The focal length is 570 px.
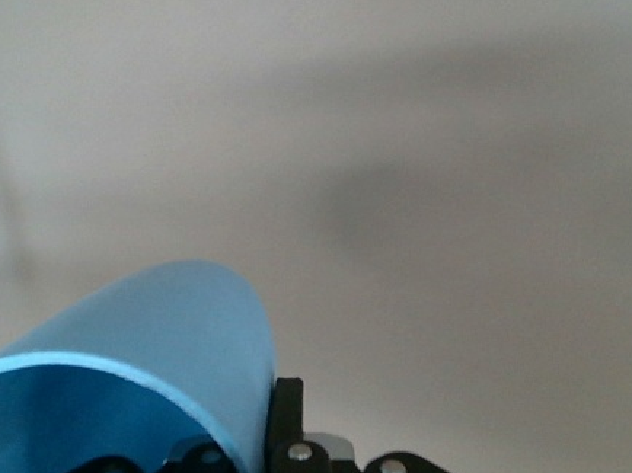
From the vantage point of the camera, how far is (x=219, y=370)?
127 mm

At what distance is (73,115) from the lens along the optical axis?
0.526 meters

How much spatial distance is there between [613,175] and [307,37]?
0.213 metres

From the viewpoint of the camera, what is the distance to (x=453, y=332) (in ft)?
1.332

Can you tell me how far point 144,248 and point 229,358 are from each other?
1.403 feet

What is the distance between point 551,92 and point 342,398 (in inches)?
11.54

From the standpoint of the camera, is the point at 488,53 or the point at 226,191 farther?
the point at 226,191

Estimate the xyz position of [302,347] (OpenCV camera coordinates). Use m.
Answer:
(-0.012, 0.093, 0.485)

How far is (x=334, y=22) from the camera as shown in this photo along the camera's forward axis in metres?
0.370

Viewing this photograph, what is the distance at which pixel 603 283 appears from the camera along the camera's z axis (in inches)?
13.49

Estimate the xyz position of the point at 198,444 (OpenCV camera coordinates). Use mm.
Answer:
(-26, 47, 129)

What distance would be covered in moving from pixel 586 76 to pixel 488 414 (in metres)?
0.243

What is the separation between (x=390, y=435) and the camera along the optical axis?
1.537 ft

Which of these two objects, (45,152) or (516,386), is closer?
(516,386)

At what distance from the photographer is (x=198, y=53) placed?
432 mm

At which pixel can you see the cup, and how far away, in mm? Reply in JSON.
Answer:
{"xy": [152, 354], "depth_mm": 116}

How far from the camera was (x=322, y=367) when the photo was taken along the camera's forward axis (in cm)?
48.1

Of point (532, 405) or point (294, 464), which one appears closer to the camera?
point (294, 464)
